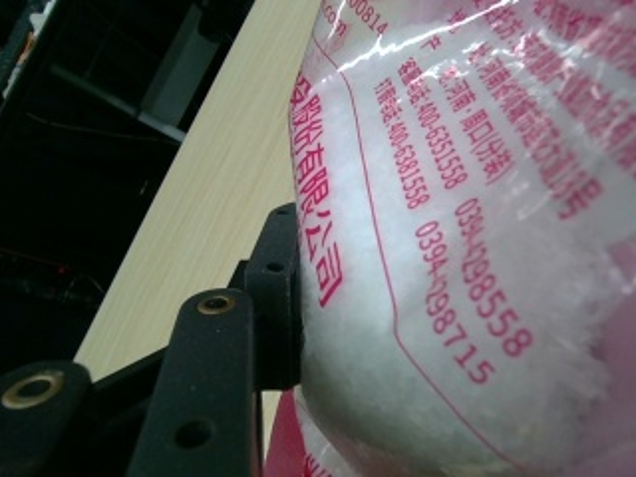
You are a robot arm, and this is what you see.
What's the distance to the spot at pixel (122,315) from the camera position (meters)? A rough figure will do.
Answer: Estimated at 0.44 m.
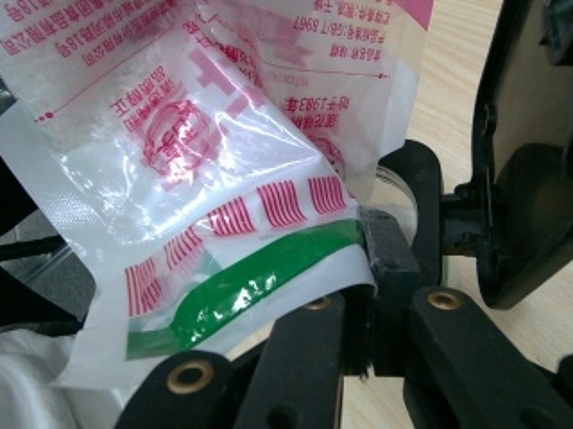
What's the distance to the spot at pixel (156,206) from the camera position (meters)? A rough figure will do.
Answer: Estimated at 0.12 m.
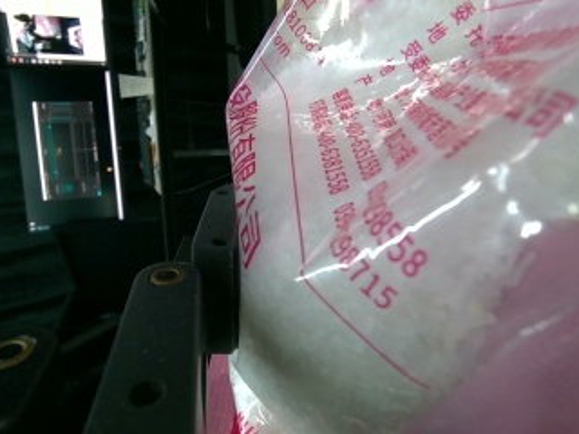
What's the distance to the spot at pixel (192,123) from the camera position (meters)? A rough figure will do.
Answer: Estimated at 1.84 m.
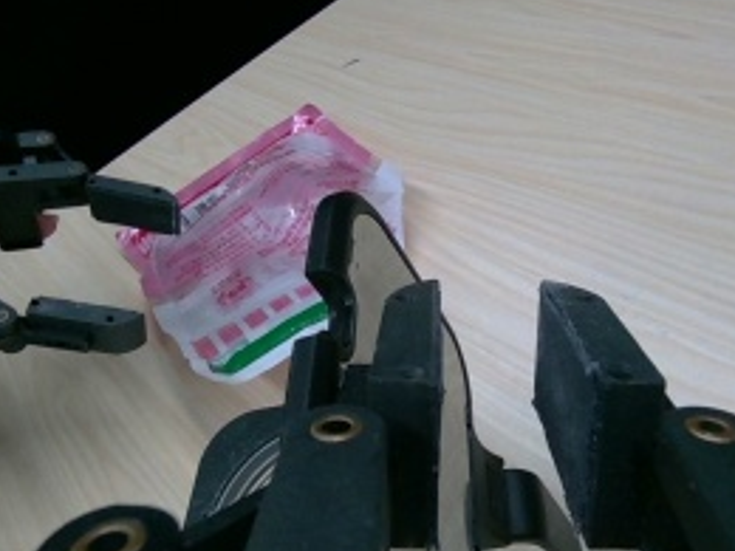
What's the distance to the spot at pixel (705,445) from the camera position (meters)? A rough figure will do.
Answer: Estimated at 0.06 m.
